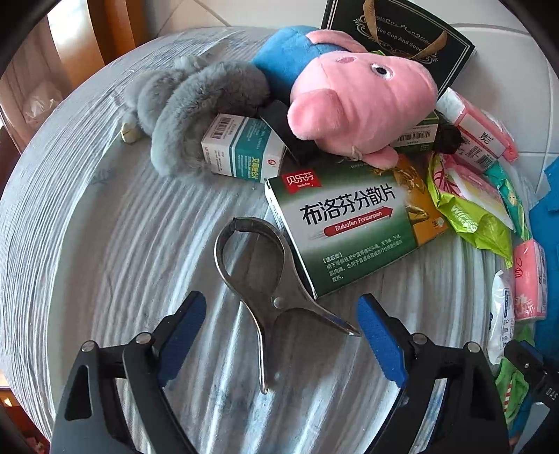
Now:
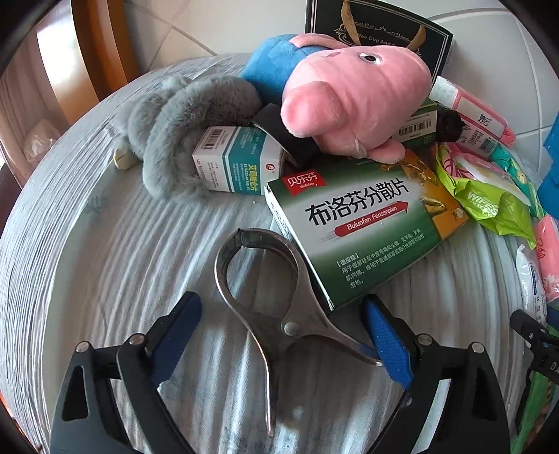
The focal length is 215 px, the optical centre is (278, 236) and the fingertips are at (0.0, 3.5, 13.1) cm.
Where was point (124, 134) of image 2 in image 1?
[132, 108]
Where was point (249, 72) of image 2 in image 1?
[261, 59]
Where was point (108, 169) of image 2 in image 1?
[115, 142]
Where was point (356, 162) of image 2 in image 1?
[351, 164]
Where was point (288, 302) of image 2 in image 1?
[276, 280]
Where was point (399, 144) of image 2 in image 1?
[393, 152]
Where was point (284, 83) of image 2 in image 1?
[294, 78]
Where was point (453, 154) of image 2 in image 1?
[447, 165]
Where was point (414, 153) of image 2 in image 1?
[408, 159]
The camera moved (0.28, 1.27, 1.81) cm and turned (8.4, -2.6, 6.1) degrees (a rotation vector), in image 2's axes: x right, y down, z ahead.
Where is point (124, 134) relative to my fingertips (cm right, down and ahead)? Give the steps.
In image 1: (132, 108)
Lens distortion: too large to triangulate
Estimated depth: about 15.2 cm
Right of the camera: about -15.2 cm
Down from the camera: about -10.0 cm
Offset = (right, down, depth) - fingertips = (-15.2, -10.0, 15.2) - (0.0, 3.5, 13.1) = (-15.2, -13.5, 2.1) cm
Between the fingers? no
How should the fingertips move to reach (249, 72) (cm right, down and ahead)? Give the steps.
In image 1: (261, 59)
Lens distortion: too large to triangulate
Estimated depth: about 15.9 cm
Right of the camera: about -2.8 cm
Down from the camera: about -15.6 cm
Offset = (right, down, depth) - fingertips = (-2.8, -15.6, 15.9) - (0.0, 3.5, 13.1) = (-2.8, -19.1, 2.8) cm
Between the fingers? no
